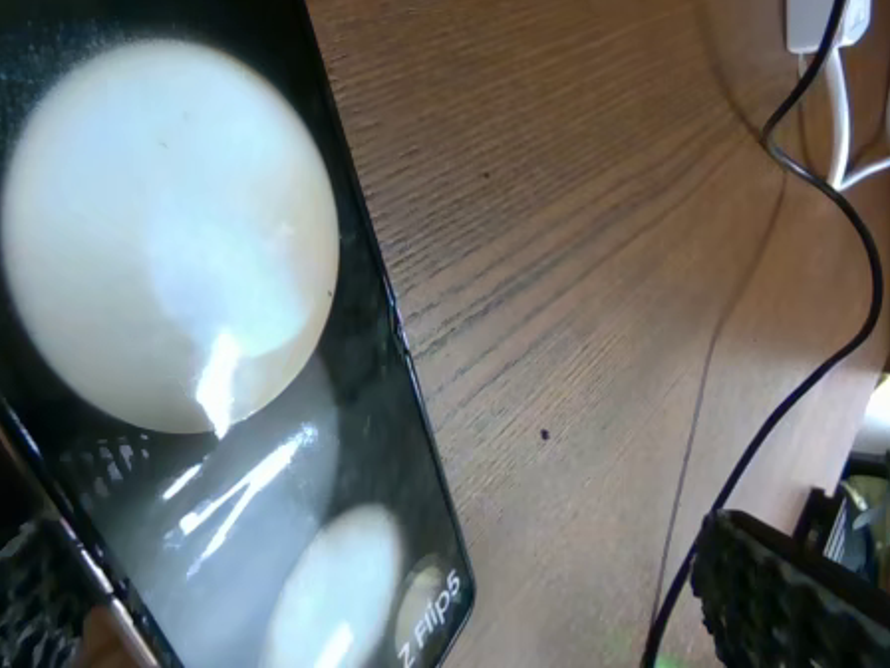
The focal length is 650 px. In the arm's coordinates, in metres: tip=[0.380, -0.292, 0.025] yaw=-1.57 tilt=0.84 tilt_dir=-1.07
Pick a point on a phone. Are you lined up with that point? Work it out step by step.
Phone: pixel (265, 535)
Where the gripper would land if lowered vertically: (303, 492)
Offset right in the picture ≈ -0.008 m
Offset up in the picture ≈ -0.006 m
Picture right, in the arm's axes = (cos(yaw), sin(yaw)) = (cos(-1.57), sin(-1.57)) = (0.001, -1.000)
Picture up, in the arm's axes = (-sin(yaw), cos(yaw)) = (1.000, 0.001)
Move = offset right × picture right + offset up × picture up = -0.008 × (0.001, -1.000) + (-0.006) × (1.000, 0.001) = (-0.006, 0.008) m
New position = tip + move = (0.380, -0.292) + (-0.006, 0.008) = (0.374, -0.284) m
Distance to move = √((-0.006)² + 0.008²) = 0.010 m
Lined up (within 0.02 m)? 0.010 < 0.02, so yes
